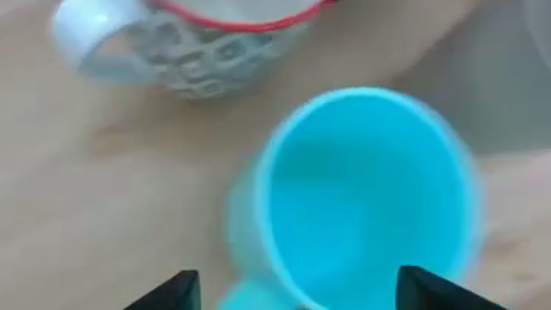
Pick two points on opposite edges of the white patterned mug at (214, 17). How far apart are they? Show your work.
Physical size ≈ 8.3 cm
Edge pixels: (53, 17), (312, 17)
Size in the image = 312 - 53 = 259 px
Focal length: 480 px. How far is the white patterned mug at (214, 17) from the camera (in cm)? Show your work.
Depth = focal length · physical size / size in the image = 480 · 8.3 / 259 = 15.4 cm
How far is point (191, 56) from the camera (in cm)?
17.4
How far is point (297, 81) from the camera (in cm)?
26.6
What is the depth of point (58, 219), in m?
0.230
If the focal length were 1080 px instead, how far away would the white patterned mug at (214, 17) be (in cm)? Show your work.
Depth = focal length · physical size / size in the image = 1080 · 8.3 / 259 = 34.6 cm
